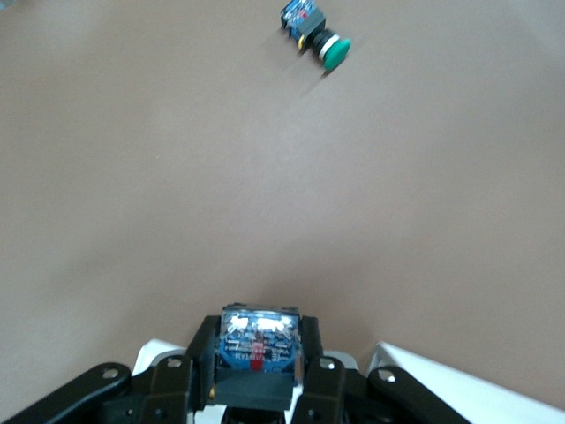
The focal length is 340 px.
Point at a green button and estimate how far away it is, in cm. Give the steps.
Pixel: (334, 56)
Opposite edges: (324, 66), (349, 40)
Size in pixels = √((349 - 324)² + (66 - 40)²) = 36 px
Actual size ≈ 3.8 cm
Distance from the camera = focal length · actual size / size in pixels = 340 · 3.8 / 36 = 35.9 cm
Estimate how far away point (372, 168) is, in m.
0.40
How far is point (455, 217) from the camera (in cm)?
39.8
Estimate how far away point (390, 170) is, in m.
0.40
